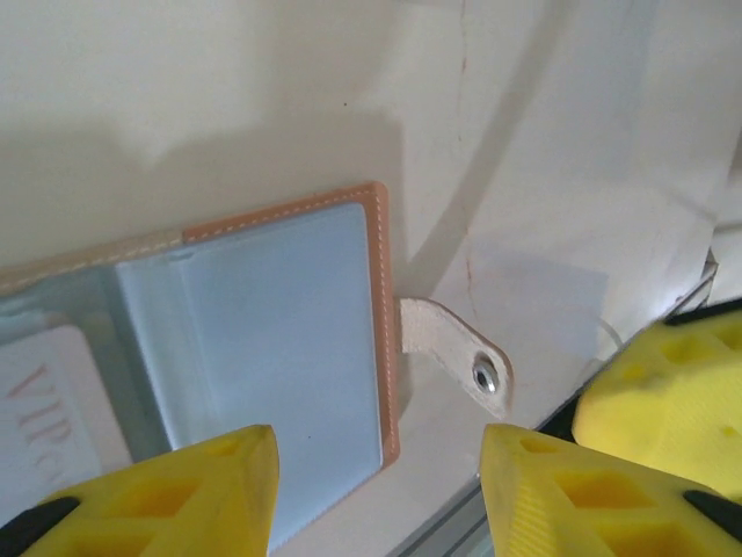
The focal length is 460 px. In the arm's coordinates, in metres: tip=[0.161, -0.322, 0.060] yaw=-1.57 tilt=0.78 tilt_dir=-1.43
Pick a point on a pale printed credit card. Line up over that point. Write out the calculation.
Pale printed credit card: pixel (46, 400)
Going straight down, the gripper lands at: (283, 381)
Gap right in the picture ≈ -0.048 m
Gap up in the picture ≈ 0.018 m, after correcting for the viewing angle (in raw pixels, the point is below the landing spot)
Picture right, in the arm's axes = (cos(yaw), sin(yaw)) = (cos(-1.57), sin(-1.57)) = (0.001, -1.000)
Picture up, in the arm's axes = (-sin(yaw), cos(yaw)) = (1.000, 0.001)
Move = gap right × picture right + gap up × picture up = -0.048 × (0.001, -1.000) + 0.018 × (1.000, 0.001) = (0.018, 0.048) m
Target = tip + move = (0.161, -0.322) + (0.018, 0.048) = (0.179, -0.274) m
Length of the move = √(0.018² + 0.048²) = 0.051 m
Lined up before the move (within 0.02 m)? 0.051 ≥ 0.02, so no
